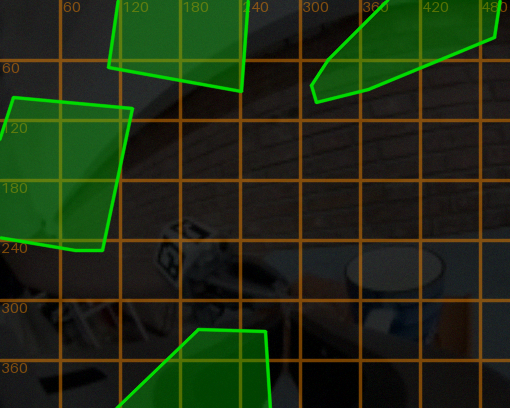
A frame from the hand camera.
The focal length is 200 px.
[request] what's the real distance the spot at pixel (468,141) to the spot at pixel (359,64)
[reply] Approx. 0.371 m
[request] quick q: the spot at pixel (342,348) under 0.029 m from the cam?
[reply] No
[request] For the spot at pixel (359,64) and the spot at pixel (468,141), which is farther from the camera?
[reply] The spot at pixel (359,64)
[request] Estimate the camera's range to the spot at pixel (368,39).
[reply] Approx. 0.436 m
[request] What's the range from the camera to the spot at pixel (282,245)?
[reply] Approx. 0.707 m
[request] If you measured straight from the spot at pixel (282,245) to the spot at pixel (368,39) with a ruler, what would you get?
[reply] Approx. 0.708 m
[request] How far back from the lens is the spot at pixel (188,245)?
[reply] Approx. 0.264 m
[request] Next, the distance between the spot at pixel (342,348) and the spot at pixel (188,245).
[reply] Approx. 0.233 m
